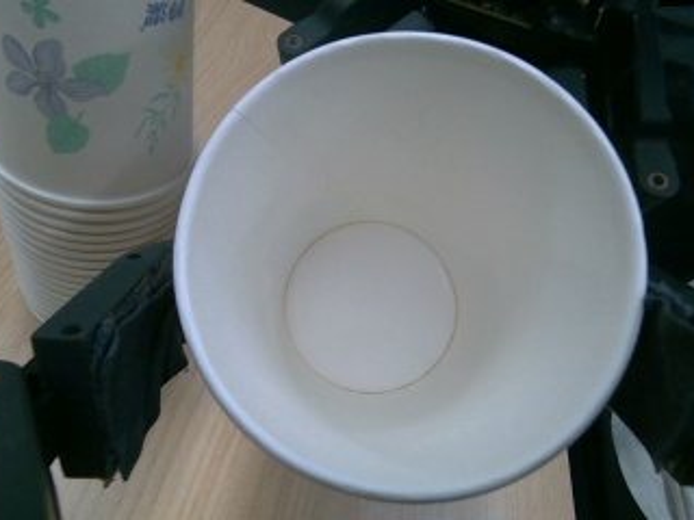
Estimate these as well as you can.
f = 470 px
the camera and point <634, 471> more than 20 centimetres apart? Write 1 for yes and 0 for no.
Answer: 1
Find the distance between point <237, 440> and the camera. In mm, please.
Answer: It's roughly 211 millimetres from the lens.
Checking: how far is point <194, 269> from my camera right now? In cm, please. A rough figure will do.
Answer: Approximately 8 centimetres.
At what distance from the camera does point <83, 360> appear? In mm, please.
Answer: Roughly 64 millimetres.
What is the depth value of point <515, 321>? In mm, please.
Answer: Looks like 96 millimetres.
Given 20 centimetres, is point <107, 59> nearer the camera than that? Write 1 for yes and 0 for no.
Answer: 1
